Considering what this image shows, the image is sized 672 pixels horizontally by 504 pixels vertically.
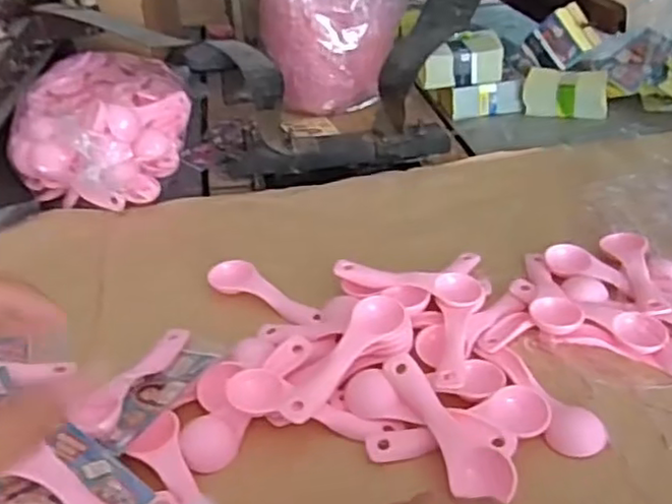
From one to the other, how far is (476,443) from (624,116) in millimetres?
542

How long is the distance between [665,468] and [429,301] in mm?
188

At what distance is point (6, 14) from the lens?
2.786 ft

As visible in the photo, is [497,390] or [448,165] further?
[448,165]

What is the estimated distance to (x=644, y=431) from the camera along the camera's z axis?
40.4 centimetres

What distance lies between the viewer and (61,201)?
26.99 inches

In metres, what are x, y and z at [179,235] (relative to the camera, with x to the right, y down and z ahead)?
(-0.138, -0.015, 0.612)

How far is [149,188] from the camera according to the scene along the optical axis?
0.679 m

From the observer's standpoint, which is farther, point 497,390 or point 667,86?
point 667,86

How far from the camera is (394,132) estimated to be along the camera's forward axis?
0.740m

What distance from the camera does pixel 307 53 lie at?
0.787m

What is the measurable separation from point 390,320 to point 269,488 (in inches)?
5.18

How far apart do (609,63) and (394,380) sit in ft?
1.884

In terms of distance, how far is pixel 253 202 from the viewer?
0.657 m

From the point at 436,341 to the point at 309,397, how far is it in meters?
0.096

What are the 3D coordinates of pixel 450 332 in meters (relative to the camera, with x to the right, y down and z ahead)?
(0.080, 0.056, 0.469)

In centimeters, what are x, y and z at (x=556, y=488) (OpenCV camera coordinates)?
(12.1, 13.0, 36.9)

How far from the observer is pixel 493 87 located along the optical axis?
2.642 ft

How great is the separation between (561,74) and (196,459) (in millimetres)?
610

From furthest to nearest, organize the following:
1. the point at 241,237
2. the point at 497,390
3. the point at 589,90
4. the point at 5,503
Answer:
the point at 589,90 → the point at 241,237 → the point at 497,390 → the point at 5,503

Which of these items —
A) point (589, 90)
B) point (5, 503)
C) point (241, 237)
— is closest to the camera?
point (5, 503)

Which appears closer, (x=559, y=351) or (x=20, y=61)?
(x=559, y=351)

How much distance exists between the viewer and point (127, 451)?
411 millimetres
